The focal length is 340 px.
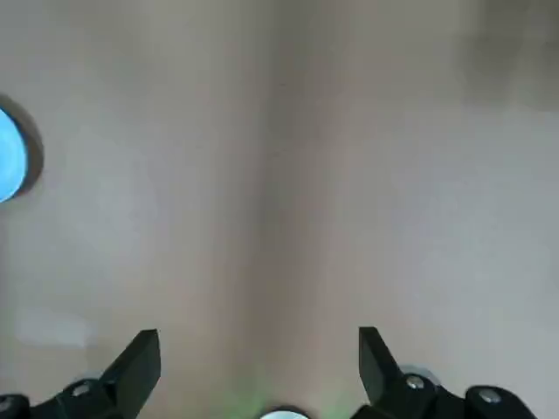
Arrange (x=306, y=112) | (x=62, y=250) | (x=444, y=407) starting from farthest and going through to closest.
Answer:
1. (x=62, y=250)
2. (x=306, y=112)
3. (x=444, y=407)

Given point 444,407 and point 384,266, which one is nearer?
point 444,407

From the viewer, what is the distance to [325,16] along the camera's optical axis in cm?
51.7

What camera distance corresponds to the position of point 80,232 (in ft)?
2.12

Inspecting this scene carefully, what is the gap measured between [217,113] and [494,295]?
23.01 inches

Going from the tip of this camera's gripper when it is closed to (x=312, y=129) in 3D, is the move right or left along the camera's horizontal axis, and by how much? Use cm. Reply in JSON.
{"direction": "right", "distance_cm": 6.1}

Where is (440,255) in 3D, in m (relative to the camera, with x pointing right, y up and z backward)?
(0.281, -0.078, -0.592)

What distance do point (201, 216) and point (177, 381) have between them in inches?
14.59

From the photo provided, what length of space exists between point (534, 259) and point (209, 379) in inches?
25.84

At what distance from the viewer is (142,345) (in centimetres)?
12.3

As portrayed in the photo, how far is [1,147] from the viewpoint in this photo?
616 mm

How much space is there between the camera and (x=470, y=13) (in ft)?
1.63

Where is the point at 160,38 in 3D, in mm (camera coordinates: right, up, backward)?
(-196, 281, -547)

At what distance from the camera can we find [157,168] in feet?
1.98

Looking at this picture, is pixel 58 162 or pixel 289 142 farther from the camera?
pixel 58 162

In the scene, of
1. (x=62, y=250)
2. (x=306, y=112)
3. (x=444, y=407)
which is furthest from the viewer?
(x=62, y=250)

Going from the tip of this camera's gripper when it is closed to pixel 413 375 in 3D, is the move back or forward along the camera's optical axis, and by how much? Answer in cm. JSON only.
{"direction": "back", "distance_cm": 5.6}

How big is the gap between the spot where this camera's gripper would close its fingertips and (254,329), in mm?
538

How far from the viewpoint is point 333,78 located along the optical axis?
53.8 centimetres

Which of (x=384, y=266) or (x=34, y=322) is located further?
(x=34, y=322)

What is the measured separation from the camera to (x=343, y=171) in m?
0.57

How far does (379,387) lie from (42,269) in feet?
2.51

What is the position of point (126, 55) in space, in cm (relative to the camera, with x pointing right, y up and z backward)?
(-25.7, 26.0, -55.9)

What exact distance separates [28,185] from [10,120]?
118 mm

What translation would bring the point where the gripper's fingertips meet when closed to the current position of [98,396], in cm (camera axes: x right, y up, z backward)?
(-4.1, 0.4, 6.4)

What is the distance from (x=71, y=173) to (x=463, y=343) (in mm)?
795

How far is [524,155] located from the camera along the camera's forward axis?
53.9cm
